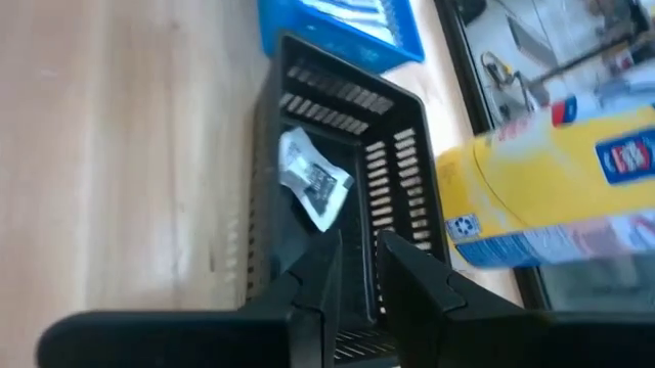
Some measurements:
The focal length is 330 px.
How far do you reckon the surface at 439,61 is from the surface at 38,259? I need it in inches. Reply in plain English. Answer: About 15.7 in.
How far away does the surface at 462,265 sit from the point where this was shot? I need it in inches. Reply in plain English. Answer: Approximately 10.3 in.
the surface at 38,259 further from lens than the surface at 180,237 Answer: Nope
What's the z-distance of the surface at 597,116 from the camera? I need it in inches. Reply in plain English. Answer: I'd estimate 7.2 in.
